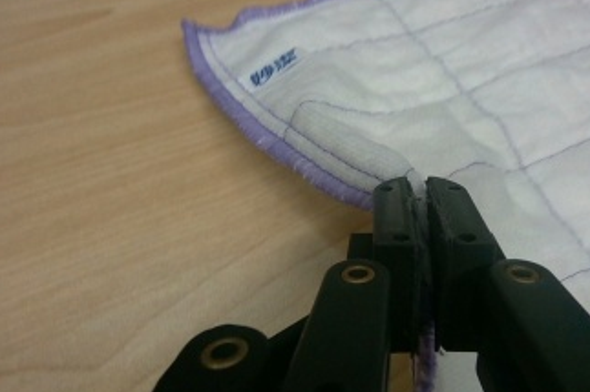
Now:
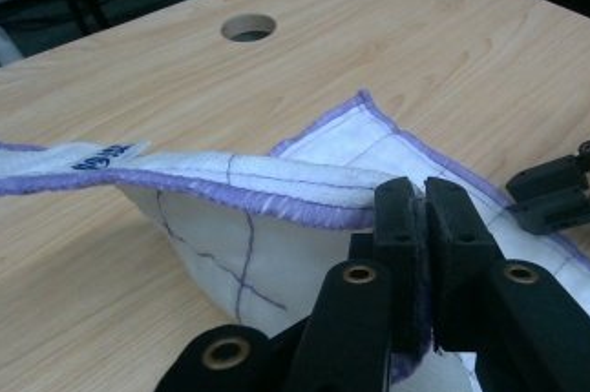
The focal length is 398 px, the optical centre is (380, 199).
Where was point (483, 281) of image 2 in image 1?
on the gripper
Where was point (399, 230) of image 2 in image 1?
on the gripper
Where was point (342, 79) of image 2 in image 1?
out of view
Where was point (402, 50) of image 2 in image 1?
out of view
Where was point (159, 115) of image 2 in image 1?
out of view
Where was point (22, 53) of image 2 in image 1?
out of view
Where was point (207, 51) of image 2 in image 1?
out of view
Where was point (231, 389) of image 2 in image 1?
on the gripper
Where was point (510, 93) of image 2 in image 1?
out of view
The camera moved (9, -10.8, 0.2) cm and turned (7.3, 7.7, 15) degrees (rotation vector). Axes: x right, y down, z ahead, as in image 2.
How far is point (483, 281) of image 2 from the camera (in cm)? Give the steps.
Match in image 1: it moves with the camera, so can't triangulate
Depth ≈ 7.5 cm
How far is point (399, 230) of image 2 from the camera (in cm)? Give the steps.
Match in image 1: it moves with the camera, so can't triangulate
Depth ≈ 8.4 cm
